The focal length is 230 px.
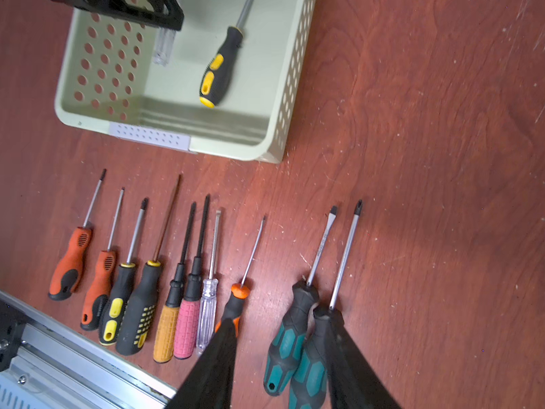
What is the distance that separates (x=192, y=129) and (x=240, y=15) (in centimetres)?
13.2

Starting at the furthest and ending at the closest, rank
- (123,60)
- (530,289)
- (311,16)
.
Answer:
(123,60)
(311,16)
(530,289)

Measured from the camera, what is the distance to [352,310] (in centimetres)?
22.3

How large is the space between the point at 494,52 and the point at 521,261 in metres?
0.182

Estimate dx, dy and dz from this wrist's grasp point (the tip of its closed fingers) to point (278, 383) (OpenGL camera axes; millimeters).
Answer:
(0, -104, -117)

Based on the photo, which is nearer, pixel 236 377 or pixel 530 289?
pixel 530 289

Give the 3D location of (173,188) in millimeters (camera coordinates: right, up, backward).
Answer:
(-115, 18, -274)

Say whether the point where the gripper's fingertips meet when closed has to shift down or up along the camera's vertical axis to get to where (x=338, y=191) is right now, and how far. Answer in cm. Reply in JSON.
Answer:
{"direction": "up", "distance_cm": 6.2}

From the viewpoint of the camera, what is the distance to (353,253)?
22.6 cm

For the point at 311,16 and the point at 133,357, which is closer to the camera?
the point at 311,16

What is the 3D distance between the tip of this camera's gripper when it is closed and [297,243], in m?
0.147

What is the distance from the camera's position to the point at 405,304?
212 mm

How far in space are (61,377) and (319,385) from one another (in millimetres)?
332

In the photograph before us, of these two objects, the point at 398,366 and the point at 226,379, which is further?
the point at 398,366

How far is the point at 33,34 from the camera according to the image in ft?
1.157

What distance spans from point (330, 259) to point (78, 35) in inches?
12.49

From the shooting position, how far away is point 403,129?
220mm

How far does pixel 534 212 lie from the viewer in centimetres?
19.1

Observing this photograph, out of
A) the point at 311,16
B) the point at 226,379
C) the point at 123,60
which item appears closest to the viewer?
the point at 226,379

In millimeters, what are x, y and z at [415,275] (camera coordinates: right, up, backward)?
(136, -63, -211)

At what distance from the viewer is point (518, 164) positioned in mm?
195

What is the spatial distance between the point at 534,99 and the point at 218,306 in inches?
14.29

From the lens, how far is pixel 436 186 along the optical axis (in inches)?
8.29

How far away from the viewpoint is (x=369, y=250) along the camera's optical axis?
22.2 cm

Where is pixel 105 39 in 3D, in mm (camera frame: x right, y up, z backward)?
(-174, 161, -249)

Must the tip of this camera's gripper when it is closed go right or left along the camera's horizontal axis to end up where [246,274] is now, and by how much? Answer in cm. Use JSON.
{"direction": "left", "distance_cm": 3.3}

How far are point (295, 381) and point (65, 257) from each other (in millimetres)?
301
